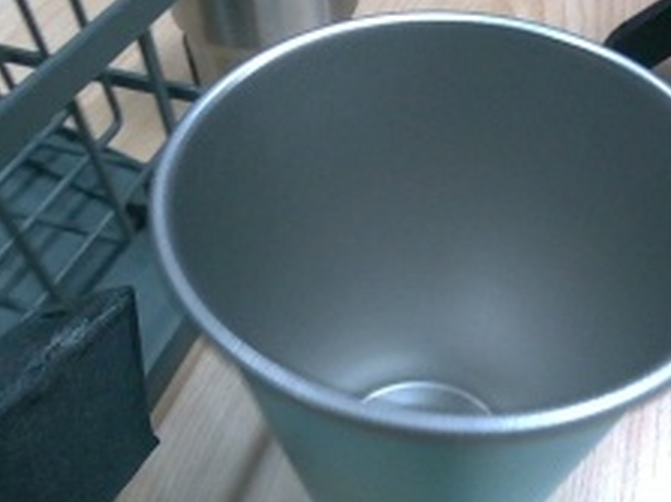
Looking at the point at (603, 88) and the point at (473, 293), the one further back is the point at (473, 293).
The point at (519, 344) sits 158 mm from the camera.
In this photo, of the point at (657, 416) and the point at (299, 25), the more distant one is the point at (299, 25).
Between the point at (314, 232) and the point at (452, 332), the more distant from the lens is the point at (452, 332).
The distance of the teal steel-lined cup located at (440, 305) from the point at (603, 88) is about 68 mm.
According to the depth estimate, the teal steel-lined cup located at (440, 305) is 165 mm from the camera.
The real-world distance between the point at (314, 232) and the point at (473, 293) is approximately 44 mm.
